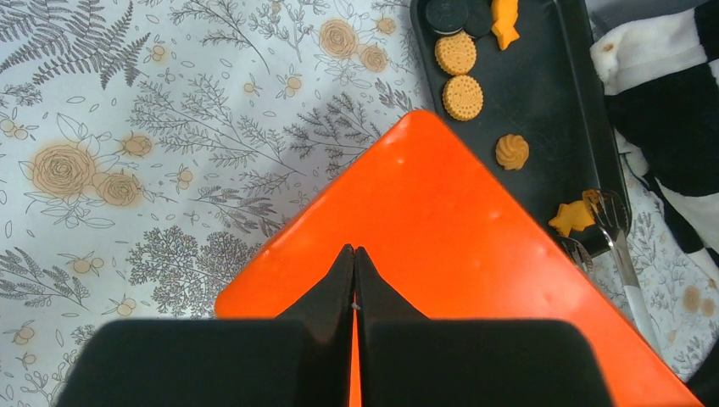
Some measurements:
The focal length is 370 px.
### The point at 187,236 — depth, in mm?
315 mm

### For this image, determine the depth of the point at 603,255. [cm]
47.2 cm

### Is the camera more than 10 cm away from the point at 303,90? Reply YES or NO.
YES

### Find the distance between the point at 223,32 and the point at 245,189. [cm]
14.3 cm

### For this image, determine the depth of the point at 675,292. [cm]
51.6 cm

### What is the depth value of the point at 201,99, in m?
0.320 m

